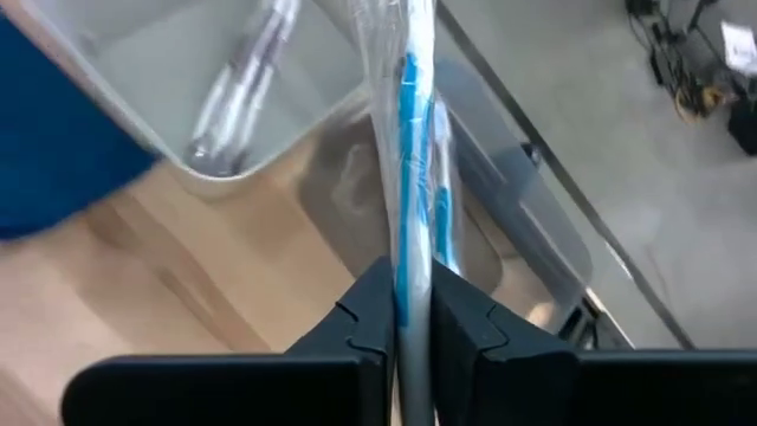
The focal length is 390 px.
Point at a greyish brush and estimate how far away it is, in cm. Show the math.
Pixel: (238, 95)
Opposite edges: (218, 75), (266, 92)
Size in pixels = sqrt((266 - 218)**2 + (92 - 75)**2) = 51 px
Actual size ~ 3.5 cm
Distance from the camera = focal length * actual size / size in pixels = 390 * 3.5 / 51 = 26.8 cm
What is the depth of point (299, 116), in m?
0.295
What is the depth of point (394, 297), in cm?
8.1
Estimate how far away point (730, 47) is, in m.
2.312
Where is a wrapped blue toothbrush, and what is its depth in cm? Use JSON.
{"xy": [411, 155], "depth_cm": 8.3}
